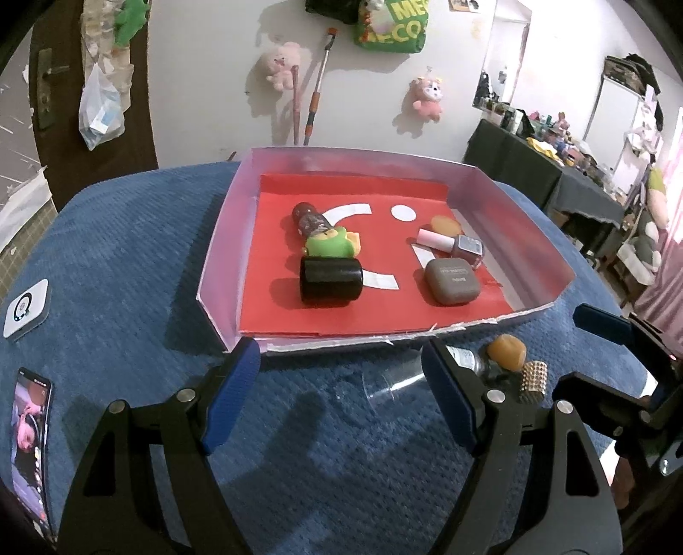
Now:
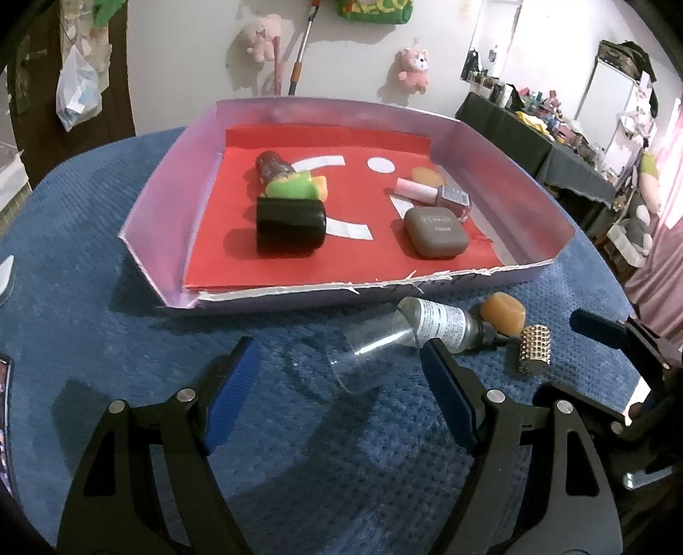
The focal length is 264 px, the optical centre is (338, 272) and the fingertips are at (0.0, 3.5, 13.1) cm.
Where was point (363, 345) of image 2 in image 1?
[393, 382]
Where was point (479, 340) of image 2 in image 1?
[485, 376]
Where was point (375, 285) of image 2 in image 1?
[406, 337]
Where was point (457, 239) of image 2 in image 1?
[471, 288]
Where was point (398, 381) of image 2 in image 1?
[420, 409]
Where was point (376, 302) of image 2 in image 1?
[402, 347]
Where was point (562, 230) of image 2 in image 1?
[564, 273]
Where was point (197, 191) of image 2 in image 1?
[240, 238]
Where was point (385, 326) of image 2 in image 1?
[410, 368]
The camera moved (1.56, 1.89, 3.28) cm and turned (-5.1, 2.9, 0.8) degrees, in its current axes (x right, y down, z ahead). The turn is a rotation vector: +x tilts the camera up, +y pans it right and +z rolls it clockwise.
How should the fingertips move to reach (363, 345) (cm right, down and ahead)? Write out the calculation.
Match in image 1: (393, 382)
Lens distortion: too large to triangulate
Estimated depth ~ 12.1 cm
Right of the camera = (x - centre x) * depth / focal length = (363 - 338) * 12.1 / 264 = 1.1 cm
Down from the camera = (y - centre y) * depth / focal length = (345 - 272) * 12.1 / 264 = 3.3 cm
From the fingertips = (right, down, depth) - fingertips = (1.1, 3.3, 12.1) - (0.0, 3.5, 13.1) = (1.1, -0.2, -1.0) cm
Is that point where the fingertips would close? yes
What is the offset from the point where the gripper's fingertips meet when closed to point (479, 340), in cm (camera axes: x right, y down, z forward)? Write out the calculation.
Match in image 1: (485, 376)
Lens distortion: too large to triangulate
Estimated depth ~ 14.2 cm
Right of the camera ~ 8.7 cm
Down from the camera ~ 4.2 cm
From the fingertips = (right, down, depth) - fingertips = (8.7, 4.2, 14.2) - (0.0, 3.5, 13.1) = (8.7, 0.7, 1.1) cm
Is that point where the fingertips would close? no
